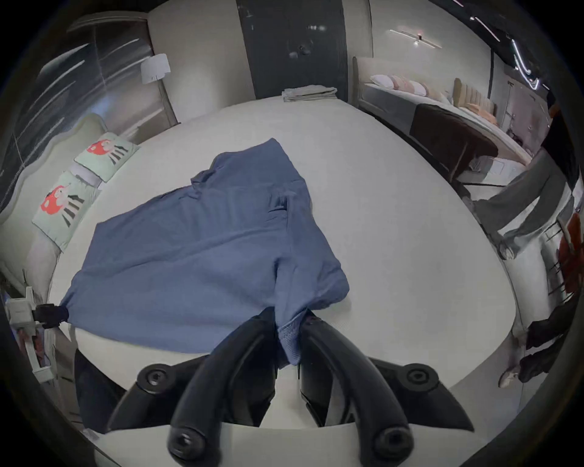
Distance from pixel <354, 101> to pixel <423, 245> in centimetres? 298.4 cm
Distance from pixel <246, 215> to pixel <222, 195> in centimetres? 6.8 cm
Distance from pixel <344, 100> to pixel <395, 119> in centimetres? 130.2 cm
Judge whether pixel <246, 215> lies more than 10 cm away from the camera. yep
